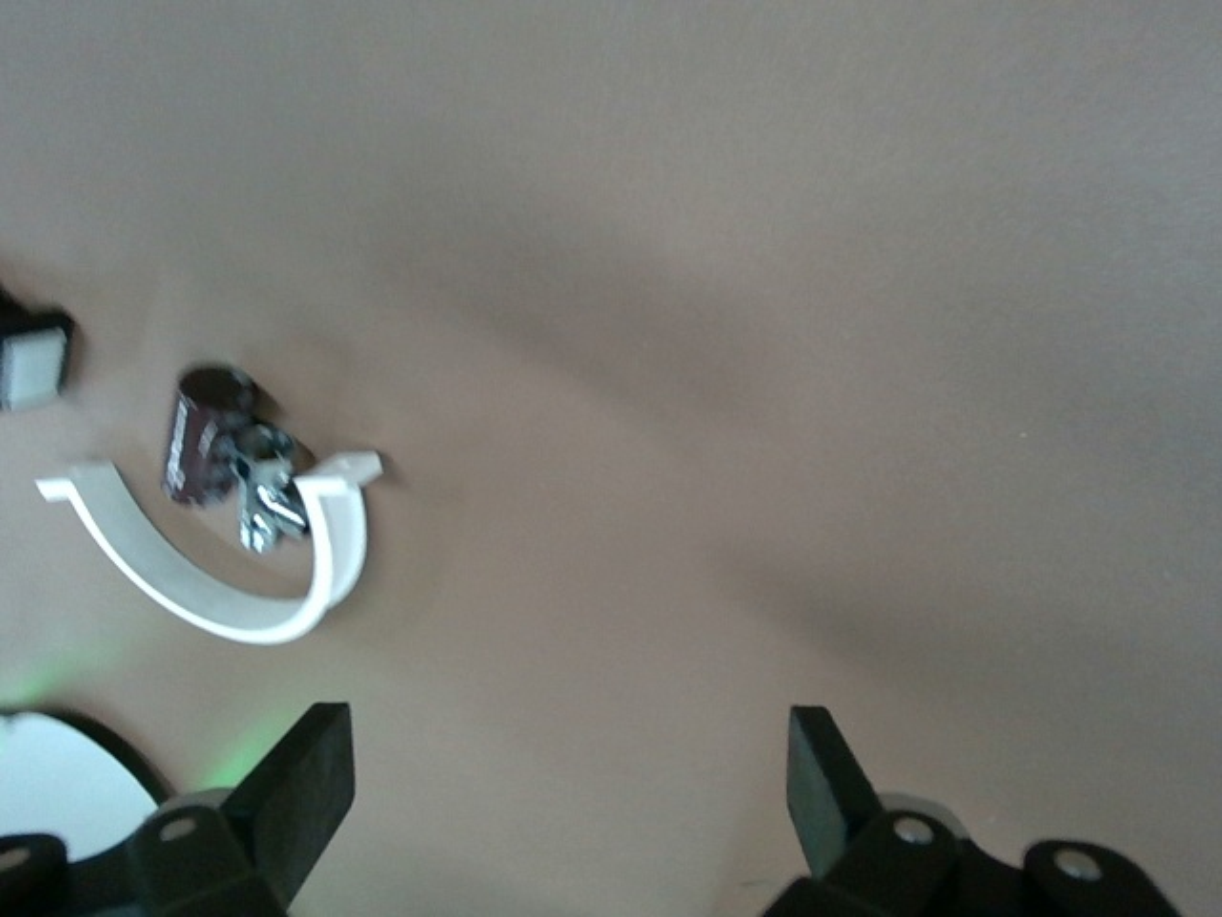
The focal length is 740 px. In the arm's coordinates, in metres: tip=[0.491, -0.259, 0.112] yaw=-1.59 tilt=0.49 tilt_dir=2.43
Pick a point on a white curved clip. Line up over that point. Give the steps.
White curved clip: pixel (254, 616)
Where the gripper would land: (696, 496)
Offset right in the picture ≈ -0.222 m
Offset up in the picture ≈ -0.099 m
Picture right, in the arm's axes = (cos(yaw), sin(yaw)) = (cos(-1.59), sin(-1.59)) = (-0.019, -1.000)
Picture up, in the arm's axes = (-sin(yaw), cos(yaw)) = (1.000, -0.019)
Move = offset right · picture right + offset up · picture up = -0.222 · (-0.019, -1.000) + (-0.099) · (1.000, -0.019) = (-0.095, 0.224) m
New position = tip + move = (0.491, -0.259) + (-0.095, 0.224) = (0.396, -0.035) m
Length of the move = √((-0.095)² + 0.224²) = 0.243 m
Lined up before moving (within 0.02 m)? 0.243 ≥ 0.02, so no
